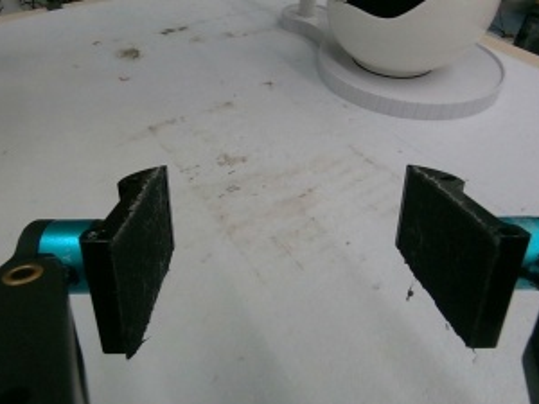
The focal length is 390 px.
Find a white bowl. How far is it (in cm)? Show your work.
Position in the image: (405, 45)
Edge pixels: (336, 38), (478, 38)
Span in pixels = 478 - 336 = 142 px
Actual span ≈ 10.9 cm
Distance = focal length × actual span / span in pixels = 390 × 10.9 / 142 = 29.9 cm
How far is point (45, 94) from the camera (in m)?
0.348
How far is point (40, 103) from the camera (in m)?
0.339
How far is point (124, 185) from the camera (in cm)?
10.5
